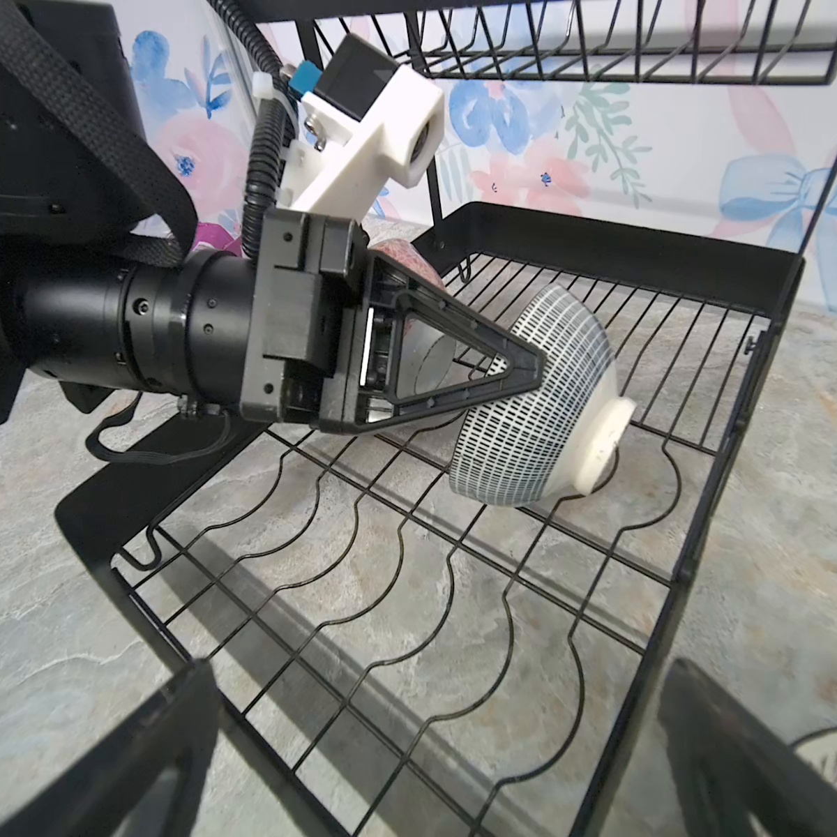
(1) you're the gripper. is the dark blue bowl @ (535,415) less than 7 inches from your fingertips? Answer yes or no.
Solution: yes
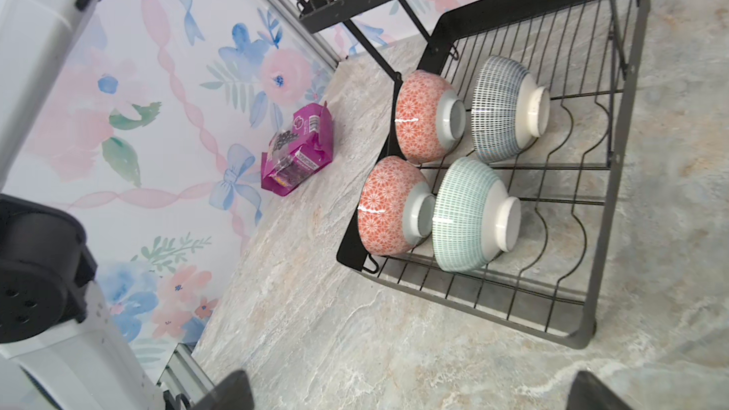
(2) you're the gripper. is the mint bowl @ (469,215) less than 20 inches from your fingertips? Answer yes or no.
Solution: yes
